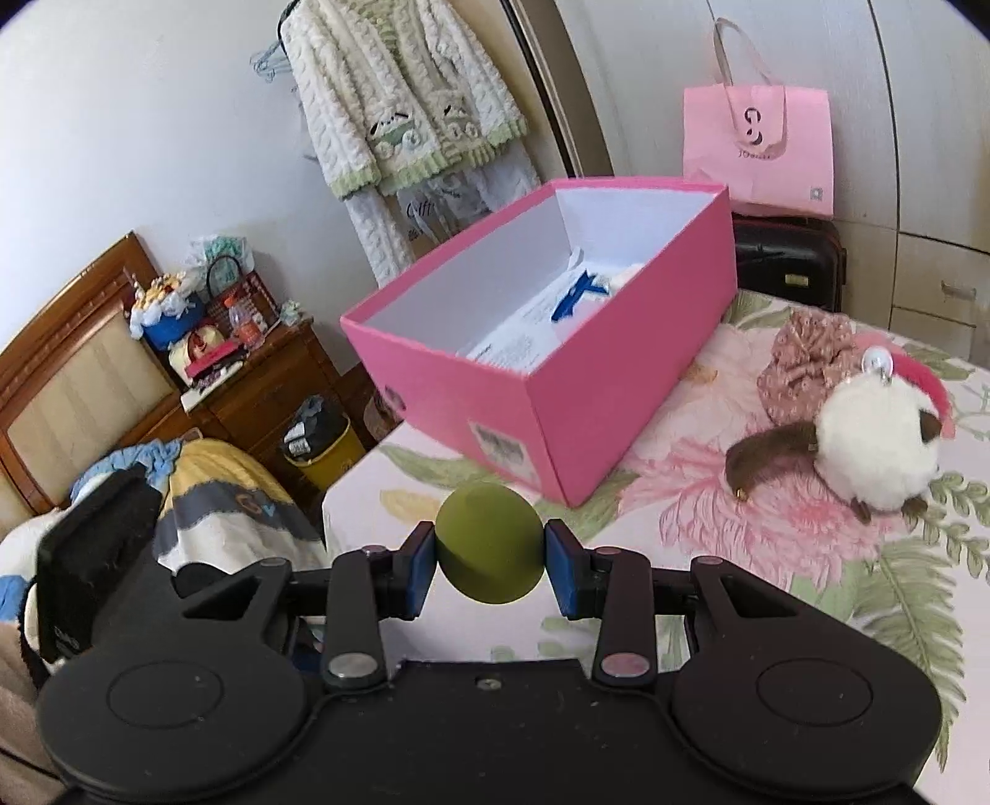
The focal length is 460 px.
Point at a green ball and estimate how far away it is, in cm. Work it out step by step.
Location: (489, 535)
Edges: (489, 483), (489, 602)
Size in the image = 602 - 483 = 119 px
Actual size ~ 3.7 cm
Depth = focal length * actual size / size in the image = 460 * 3.7 / 119 = 14.3 cm
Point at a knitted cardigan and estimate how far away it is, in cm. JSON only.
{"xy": [403, 96], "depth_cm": 89.6}
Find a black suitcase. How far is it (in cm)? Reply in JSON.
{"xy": [789, 258], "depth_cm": 66.5}
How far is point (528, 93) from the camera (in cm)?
103.8
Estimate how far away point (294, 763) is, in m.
0.037
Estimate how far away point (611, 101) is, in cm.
84.6
